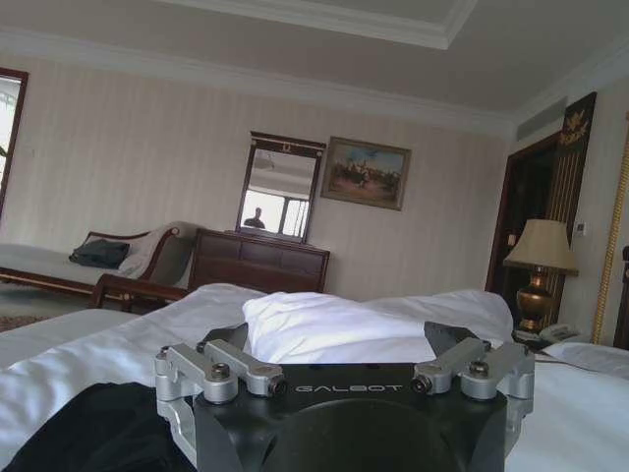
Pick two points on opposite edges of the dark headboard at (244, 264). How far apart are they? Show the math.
Actual size ≈ 112.1 cm
Edge pixels: (195, 258), (325, 274)
Apparent size = sqrt((325 - 195)^2 + (274 - 258)^2) = 131 px
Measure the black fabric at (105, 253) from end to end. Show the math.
Actual size ≈ 42.4 cm
Edge pixels: (74, 249), (124, 256)
Apparent size = sqrt((124 - 74)^2 + (256 - 249)^2) = 50 px
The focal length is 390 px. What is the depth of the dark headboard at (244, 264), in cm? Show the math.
Distance from the camera = focal length * actual size / apparent size = 390 * 112.1 / 131 = 333.7 cm
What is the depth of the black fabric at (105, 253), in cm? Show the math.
Distance from the camera = focal length * actual size / apparent size = 390 * 42.4 / 50 = 330.7 cm
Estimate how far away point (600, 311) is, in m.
2.185
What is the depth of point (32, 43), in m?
3.850
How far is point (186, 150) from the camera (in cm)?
382.6
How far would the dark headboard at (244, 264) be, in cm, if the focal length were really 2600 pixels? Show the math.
Distance from the camera = focal length * actual size / apparent size = 2600 * 112.1 / 131 = 2224.9 cm
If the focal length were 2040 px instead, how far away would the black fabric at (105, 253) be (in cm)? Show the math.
Distance from the camera = focal length * actual size / apparent size = 2040 * 42.4 / 50 = 1729.9 cm
